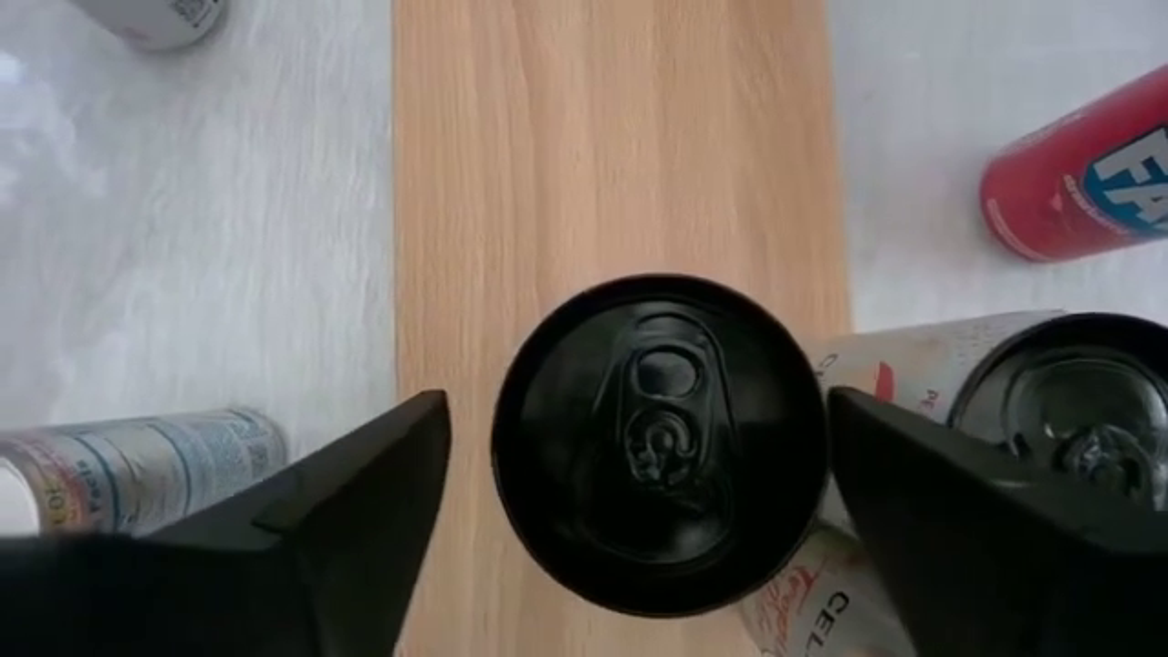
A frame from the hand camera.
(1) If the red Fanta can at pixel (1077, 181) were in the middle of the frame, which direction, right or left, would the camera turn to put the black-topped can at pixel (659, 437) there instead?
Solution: Left.
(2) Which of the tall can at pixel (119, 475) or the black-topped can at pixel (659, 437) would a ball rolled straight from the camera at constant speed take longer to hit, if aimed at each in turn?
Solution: The tall can.
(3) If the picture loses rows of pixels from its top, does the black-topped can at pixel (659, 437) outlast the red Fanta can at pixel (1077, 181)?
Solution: Yes.
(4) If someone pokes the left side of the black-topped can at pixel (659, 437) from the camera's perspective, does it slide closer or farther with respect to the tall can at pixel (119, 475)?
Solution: Farther.
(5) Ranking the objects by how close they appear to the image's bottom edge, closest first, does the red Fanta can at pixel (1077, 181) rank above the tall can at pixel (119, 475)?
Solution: No.
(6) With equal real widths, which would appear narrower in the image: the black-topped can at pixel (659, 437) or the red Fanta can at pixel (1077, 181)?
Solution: The red Fanta can.
